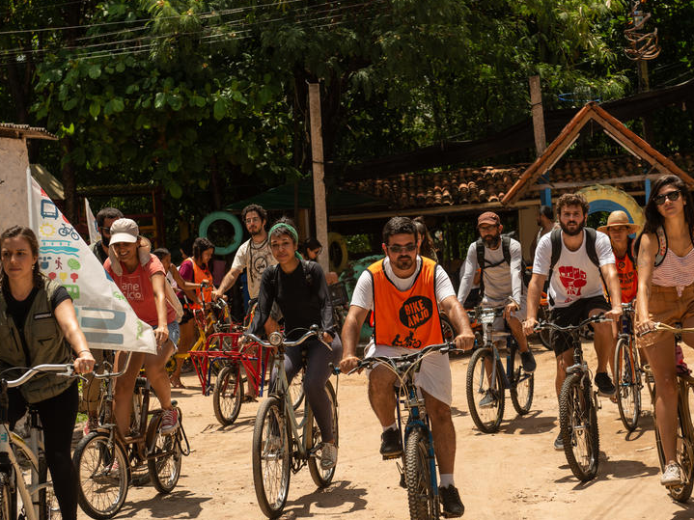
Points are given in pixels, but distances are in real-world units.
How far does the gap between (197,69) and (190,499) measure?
1235 cm

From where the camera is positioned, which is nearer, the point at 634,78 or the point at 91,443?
the point at 91,443

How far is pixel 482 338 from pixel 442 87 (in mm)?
12715

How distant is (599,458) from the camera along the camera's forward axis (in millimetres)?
8316

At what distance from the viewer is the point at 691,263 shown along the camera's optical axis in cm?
689

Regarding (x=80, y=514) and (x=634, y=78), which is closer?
(x=80, y=514)

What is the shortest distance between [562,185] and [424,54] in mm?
3356

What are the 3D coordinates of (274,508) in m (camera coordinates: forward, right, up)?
(7.42, -0.48, -1.66)

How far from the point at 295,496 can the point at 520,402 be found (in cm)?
352

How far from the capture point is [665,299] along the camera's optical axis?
274 inches

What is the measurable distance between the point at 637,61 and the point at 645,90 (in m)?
1.48

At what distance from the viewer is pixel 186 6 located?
19448 mm

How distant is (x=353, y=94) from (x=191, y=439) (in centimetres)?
1550

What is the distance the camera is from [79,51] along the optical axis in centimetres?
2027

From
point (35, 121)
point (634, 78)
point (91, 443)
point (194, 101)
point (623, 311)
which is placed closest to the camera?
point (91, 443)

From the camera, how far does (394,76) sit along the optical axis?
64.5ft

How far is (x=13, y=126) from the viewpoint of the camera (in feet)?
38.2

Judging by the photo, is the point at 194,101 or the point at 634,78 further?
the point at 634,78

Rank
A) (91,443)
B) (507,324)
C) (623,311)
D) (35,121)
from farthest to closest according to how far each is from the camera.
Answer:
1. (35,121)
2. (507,324)
3. (623,311)
4. (91,443)

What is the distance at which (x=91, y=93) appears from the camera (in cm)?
1965

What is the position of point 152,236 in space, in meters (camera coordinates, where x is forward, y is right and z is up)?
(22.52, -3.84, 0.45)

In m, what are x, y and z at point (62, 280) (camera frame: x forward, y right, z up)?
(8.53, -2.12, -0.16)

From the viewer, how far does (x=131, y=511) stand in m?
8.01
